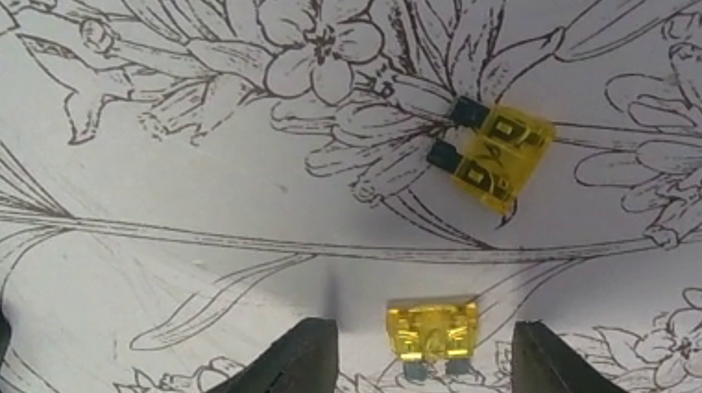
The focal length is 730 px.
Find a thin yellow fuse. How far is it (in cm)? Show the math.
Position in the image: (508, 144)
Endpoints: (465, 189), (512, 108)
Apparent size = √((512 - 465)² + (189 - 108)²) = 94 px
Physical size ≈ 1.7 cm
Depth = focal length × physical size / apparent size = 730 × 1.7 / 94 = 13.2 cm
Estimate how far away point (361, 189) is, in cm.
13.7
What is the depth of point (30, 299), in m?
0.149
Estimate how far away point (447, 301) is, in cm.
15.2
